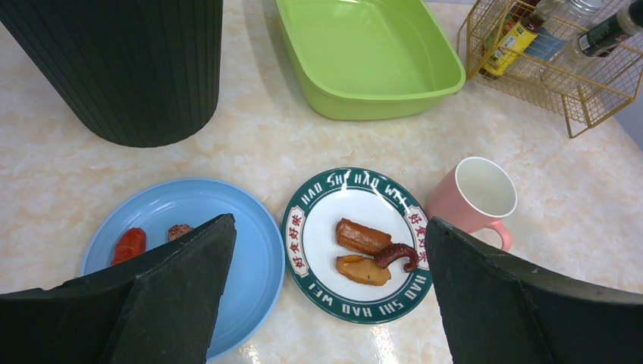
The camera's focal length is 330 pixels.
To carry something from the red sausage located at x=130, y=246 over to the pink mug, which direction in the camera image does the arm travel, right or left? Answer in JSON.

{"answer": "right"}

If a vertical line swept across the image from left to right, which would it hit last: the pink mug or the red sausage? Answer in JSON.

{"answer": "the pink mug"}

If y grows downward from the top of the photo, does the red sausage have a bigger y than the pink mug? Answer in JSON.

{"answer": "yes"}

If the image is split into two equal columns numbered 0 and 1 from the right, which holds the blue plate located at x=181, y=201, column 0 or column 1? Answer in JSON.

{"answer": "column 1"}

